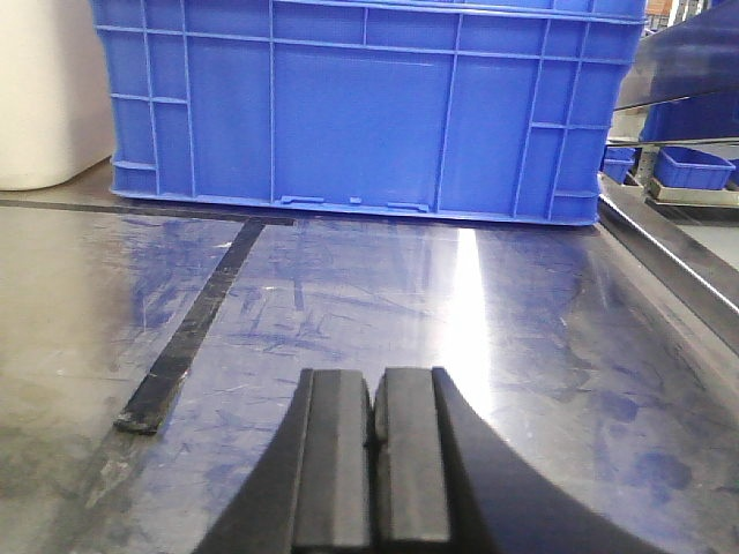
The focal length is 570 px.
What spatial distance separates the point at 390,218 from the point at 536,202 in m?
0.12

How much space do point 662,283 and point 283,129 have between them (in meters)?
0.30

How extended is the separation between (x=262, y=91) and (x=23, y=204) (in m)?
0.21

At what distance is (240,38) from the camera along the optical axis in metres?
0.42

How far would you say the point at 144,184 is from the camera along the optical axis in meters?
0.48

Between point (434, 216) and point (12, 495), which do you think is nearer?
point (12, 495)

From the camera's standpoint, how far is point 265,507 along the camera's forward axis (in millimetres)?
73

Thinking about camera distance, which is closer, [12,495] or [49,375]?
[12,495]

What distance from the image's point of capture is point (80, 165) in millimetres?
530

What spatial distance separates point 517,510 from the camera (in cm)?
6.8

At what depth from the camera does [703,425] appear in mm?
263

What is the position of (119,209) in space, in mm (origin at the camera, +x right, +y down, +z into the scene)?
(-205, -41, 467)

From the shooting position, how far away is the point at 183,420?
0.24 m

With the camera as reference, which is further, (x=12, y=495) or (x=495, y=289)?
(x=495, y=289)

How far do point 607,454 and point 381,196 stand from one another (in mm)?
287

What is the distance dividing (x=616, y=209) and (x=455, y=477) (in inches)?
18.06

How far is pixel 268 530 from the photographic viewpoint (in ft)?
0.22

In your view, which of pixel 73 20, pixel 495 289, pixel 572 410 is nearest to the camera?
pixel 572 410

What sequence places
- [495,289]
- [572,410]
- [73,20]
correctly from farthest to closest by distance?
[73,20], [495,289], [572,410]

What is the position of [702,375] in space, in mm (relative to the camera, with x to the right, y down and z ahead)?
(170, 60, 299)

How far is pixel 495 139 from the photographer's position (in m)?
0.45

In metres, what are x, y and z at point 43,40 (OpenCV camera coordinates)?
(-0.257, -0.171, 0.451)

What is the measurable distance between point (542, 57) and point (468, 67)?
0.181 ft
